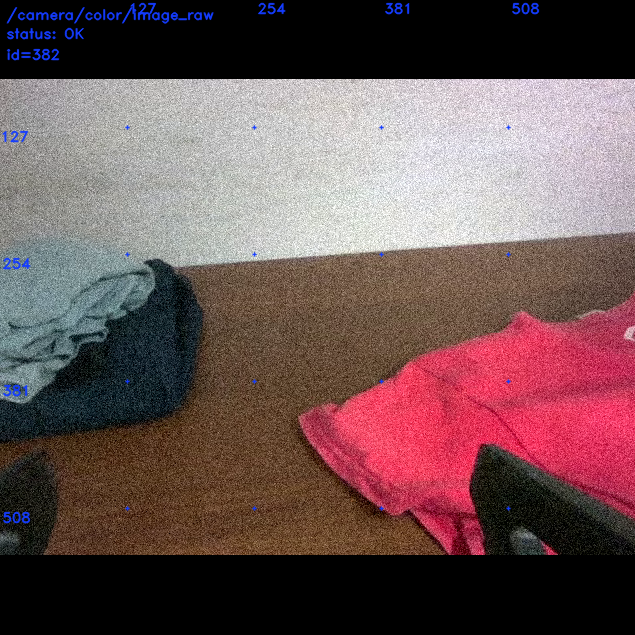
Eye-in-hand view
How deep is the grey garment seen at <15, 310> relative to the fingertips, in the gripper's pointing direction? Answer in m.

0.233

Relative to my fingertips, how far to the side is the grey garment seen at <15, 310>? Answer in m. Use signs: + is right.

-0.198

